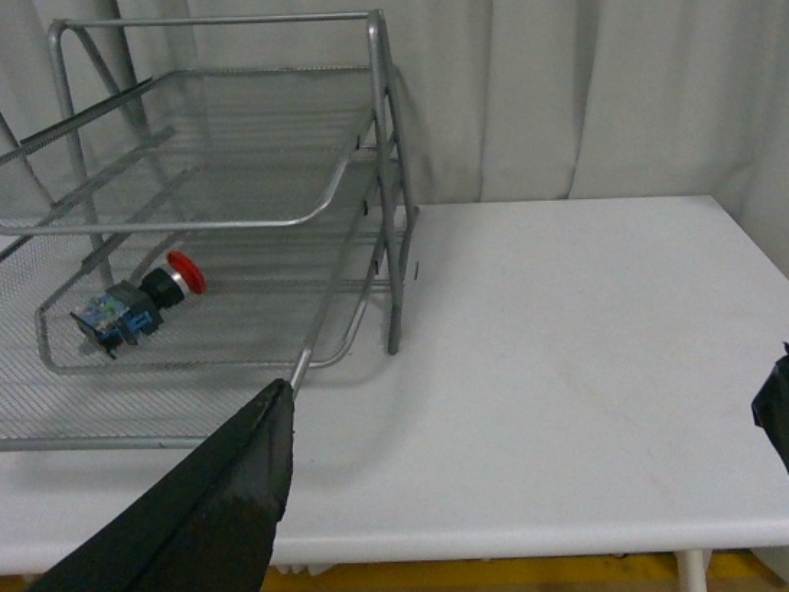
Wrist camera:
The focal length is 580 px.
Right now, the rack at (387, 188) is 41cm from the gripper tips.
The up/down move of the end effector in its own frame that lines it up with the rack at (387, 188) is 13cm down.
